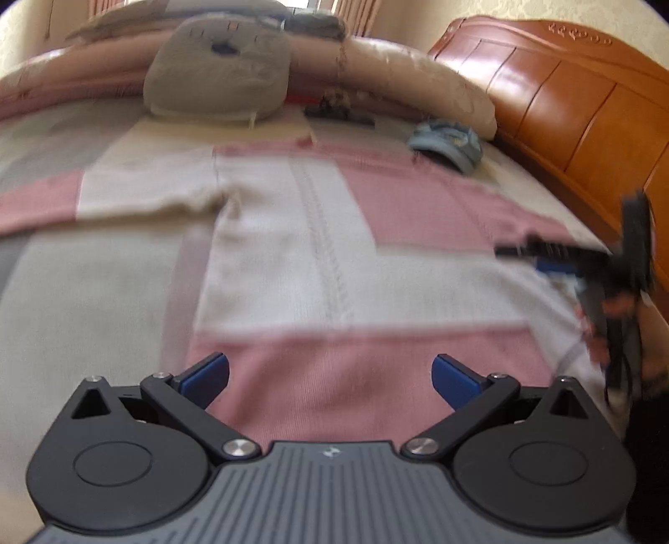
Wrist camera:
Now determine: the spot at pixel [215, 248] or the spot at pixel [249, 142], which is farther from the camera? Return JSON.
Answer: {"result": "spot at pixel [249, 142]"}
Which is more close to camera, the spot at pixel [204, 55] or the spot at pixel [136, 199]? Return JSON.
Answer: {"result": "spot at pixel [136, 199]"}
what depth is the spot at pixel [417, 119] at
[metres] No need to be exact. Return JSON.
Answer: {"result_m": 0.81}
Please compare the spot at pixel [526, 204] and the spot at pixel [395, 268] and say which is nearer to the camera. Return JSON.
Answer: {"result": "spot at pixel [395, 268]"}
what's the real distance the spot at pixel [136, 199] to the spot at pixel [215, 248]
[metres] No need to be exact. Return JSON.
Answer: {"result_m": 0.13}
